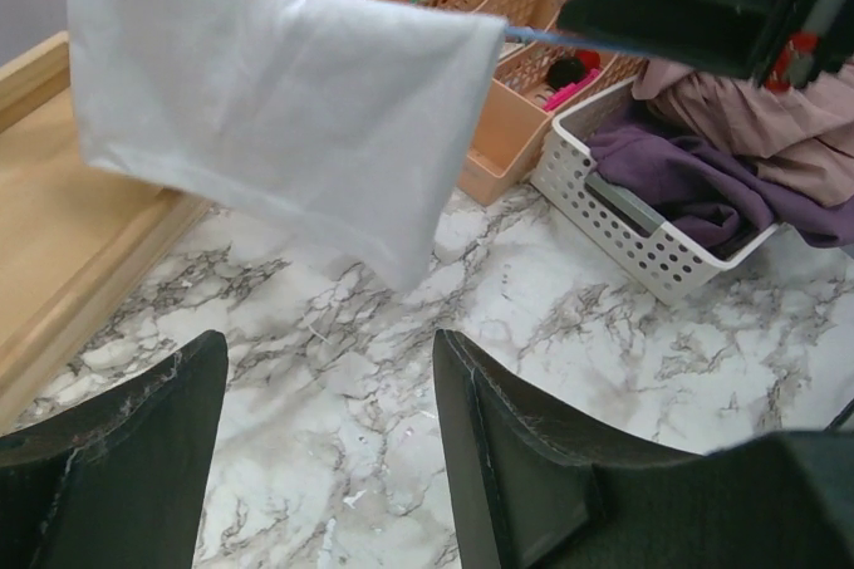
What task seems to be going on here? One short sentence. The robot seems to be handling or tidying cloth items near some storage baskets.
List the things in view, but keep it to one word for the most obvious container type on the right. Basket
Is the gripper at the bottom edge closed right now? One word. No
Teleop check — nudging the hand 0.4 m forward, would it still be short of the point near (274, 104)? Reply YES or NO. NO
